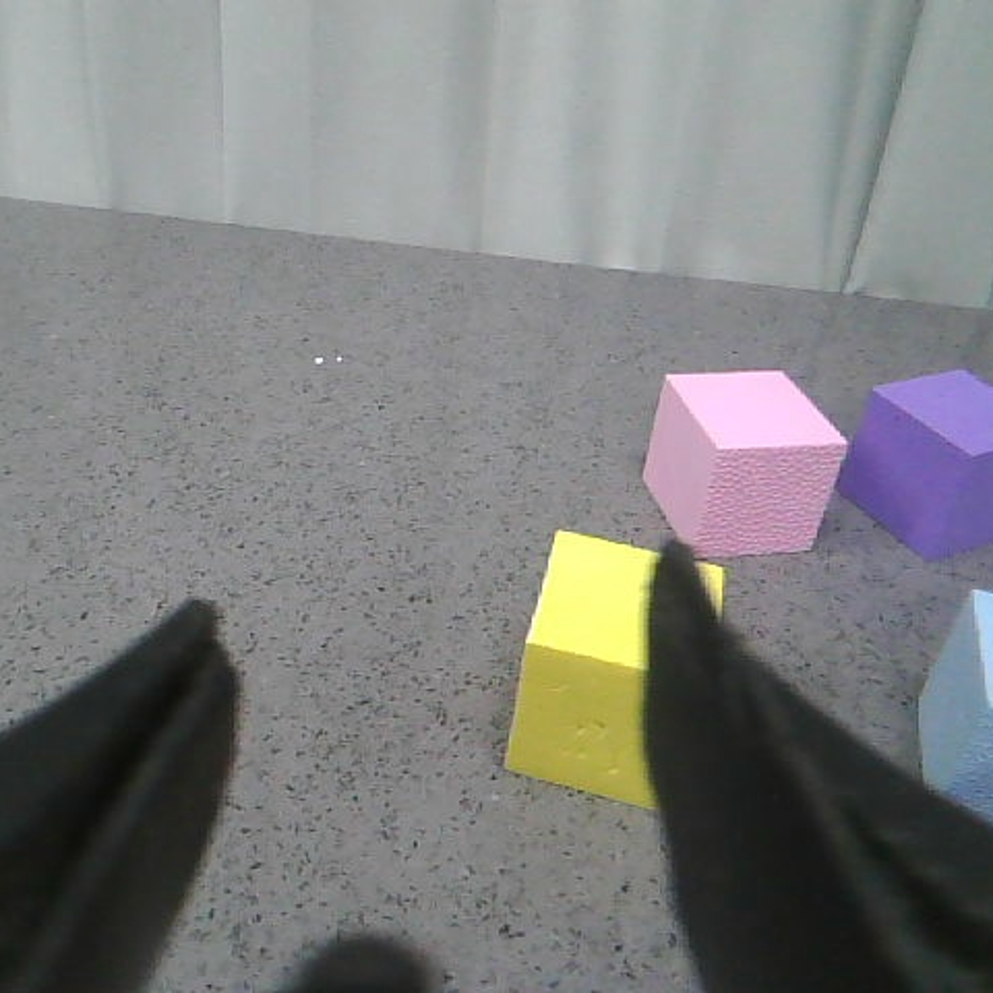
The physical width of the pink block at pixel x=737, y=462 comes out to 9.0 centimetres.
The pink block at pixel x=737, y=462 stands 6.0 centimetres high.
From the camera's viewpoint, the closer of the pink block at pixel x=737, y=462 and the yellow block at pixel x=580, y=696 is the yellow block.
